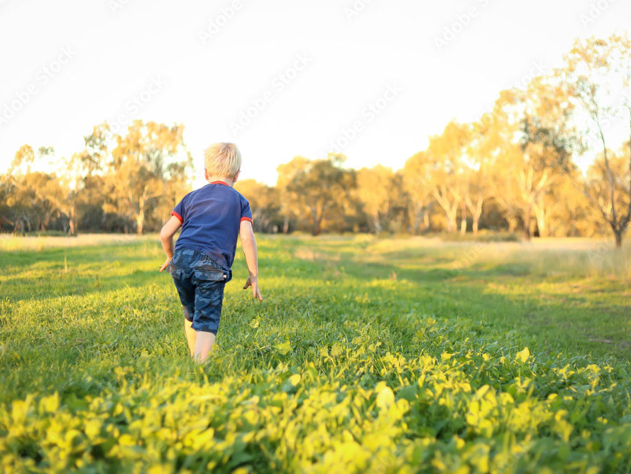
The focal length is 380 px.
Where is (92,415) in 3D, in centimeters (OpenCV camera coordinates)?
(-111, 89, 189)

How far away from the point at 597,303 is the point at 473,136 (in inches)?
1284

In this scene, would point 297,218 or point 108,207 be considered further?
point 297,218

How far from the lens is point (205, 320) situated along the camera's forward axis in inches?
121

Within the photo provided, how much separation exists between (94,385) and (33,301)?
3.57 metres

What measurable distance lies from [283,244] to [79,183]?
1139 cm

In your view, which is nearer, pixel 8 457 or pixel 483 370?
pixel 8 457

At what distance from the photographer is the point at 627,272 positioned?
1166 cm

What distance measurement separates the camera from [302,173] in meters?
55.2

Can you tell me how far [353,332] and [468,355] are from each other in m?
1.28

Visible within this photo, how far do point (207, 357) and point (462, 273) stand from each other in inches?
551

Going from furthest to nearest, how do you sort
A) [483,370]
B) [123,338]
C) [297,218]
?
1. [297,218]
2. [123,338]
3. [483,370]

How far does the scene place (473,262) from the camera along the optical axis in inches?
733

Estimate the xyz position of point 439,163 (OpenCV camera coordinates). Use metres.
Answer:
(14.33, -8.44, 44.37)

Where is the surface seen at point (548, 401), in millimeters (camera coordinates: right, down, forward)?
(1516, 1068, 2510)

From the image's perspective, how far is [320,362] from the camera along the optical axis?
3.22 m

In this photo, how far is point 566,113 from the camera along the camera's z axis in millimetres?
18771

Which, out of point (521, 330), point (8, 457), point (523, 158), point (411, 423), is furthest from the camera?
point (523, 158)

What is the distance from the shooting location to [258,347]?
346 centimetres

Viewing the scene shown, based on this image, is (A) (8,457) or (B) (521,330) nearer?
(A) (8,457)

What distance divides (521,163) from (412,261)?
18.3 meters

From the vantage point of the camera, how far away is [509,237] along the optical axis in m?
35.9

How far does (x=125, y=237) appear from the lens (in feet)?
66.1
